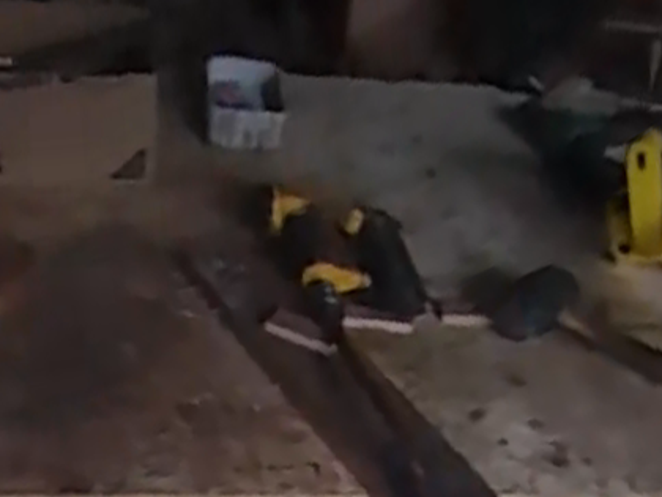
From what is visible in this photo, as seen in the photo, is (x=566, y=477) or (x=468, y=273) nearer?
(x=566, y=477)

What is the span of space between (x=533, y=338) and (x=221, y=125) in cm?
58.7

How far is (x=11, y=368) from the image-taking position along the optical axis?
1.08 meters

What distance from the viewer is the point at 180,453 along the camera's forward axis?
1031 millimetres

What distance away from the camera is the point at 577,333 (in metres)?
1.22

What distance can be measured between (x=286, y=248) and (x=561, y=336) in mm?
331

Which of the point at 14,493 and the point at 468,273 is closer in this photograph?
the point at 14,493

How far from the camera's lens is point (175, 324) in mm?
1160

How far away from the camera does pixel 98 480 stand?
94.7 cm

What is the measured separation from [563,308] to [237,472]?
430mm

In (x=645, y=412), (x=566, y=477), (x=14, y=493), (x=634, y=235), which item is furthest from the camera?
(x=634, y=235)

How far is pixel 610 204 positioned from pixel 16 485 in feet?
2.50

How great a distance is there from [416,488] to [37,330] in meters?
0.41

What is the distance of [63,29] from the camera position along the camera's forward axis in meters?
1.40

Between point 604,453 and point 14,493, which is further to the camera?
point 604,453

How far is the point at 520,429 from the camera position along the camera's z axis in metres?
1.09

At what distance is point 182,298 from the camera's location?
1.19m

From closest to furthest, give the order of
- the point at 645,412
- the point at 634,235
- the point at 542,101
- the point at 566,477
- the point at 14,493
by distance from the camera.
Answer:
the point at 14,493 < the point at 566,477 < the point at 645,412 < the point at 634,235 < the point at 542,101

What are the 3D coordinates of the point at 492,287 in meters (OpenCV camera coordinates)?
(0.182, 0.044, 1.302)

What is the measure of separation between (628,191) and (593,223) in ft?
0.34

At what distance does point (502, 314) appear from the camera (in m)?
1.25

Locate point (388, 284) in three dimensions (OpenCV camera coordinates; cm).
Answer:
(6.7, 4.2, 135.3)

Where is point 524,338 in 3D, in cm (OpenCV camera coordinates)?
(20.0, 9.3, 119.6)
